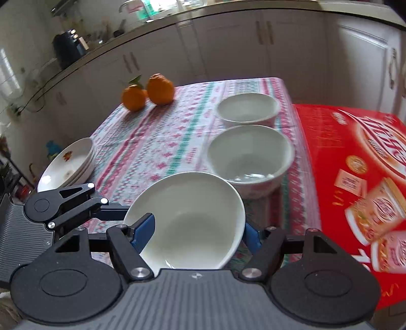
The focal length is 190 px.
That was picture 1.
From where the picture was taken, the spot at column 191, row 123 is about 40.0 centimetres away.
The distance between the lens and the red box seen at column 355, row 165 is 22.4 centimetres.
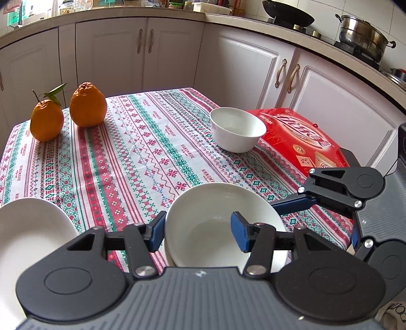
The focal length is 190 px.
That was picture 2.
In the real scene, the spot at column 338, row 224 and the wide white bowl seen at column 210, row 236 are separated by 25.9 centimetres, point to point.
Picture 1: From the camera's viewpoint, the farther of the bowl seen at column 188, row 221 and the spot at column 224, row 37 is the spot at column 224, row 37.
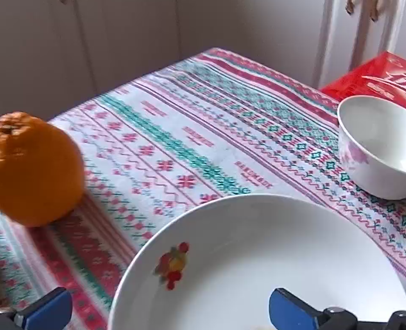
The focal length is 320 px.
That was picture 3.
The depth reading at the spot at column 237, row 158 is 29.1 centimetres.
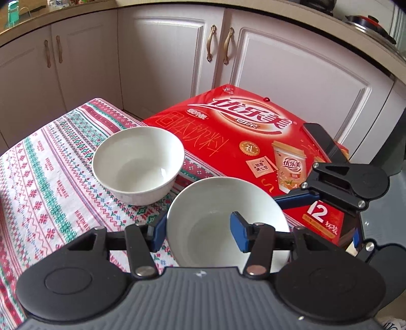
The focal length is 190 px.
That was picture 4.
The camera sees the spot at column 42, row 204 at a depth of 19.6 centimetres.
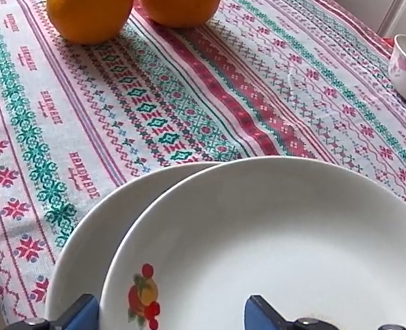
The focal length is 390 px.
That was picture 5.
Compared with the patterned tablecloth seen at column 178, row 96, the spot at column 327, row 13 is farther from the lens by 22.3 centimetres.
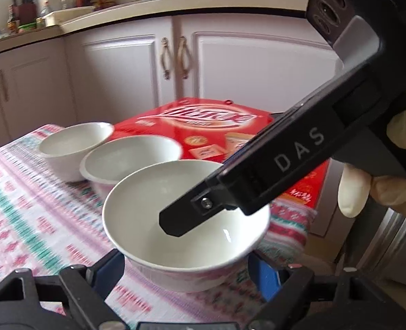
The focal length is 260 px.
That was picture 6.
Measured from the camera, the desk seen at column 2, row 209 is 25.8 centimetres away.
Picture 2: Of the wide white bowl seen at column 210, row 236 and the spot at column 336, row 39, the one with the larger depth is the spot at column 336, row 39.
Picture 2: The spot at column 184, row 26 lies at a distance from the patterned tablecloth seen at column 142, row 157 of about 98.8 centimetres.
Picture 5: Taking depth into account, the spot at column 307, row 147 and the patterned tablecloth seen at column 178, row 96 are 11.3 centimetres apart.
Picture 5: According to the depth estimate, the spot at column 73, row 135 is 25.9 centimetres from the camera.
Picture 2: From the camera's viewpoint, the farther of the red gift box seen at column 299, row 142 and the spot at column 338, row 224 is the red gift box seen at column 299, row 142.
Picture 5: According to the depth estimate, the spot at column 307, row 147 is 31.2 centimetres from the camera.
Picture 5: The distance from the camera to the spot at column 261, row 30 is 43.2 centimetres.
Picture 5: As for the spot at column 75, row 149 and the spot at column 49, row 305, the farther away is the spot at column 75, row 149.
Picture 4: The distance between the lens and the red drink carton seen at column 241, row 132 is 37.1 centimetres.
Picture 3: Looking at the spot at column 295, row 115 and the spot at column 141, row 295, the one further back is the spot at column 295, row 115.
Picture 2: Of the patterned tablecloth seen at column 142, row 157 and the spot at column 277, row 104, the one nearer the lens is the patterned tablecloth seen at column 142, row 157.
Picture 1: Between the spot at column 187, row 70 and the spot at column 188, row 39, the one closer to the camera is the spot at column 188, row 39.
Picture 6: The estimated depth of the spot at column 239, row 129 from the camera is 50.4 centimetres.
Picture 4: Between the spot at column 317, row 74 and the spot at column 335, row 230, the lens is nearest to the spot at column 335, row 230.
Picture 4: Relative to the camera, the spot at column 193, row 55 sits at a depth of 63.3 centimetres.
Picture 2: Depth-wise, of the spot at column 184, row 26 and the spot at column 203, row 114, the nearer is the spot at column 203, row 114.
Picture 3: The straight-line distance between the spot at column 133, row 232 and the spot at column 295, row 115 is 22.0 centimetres.
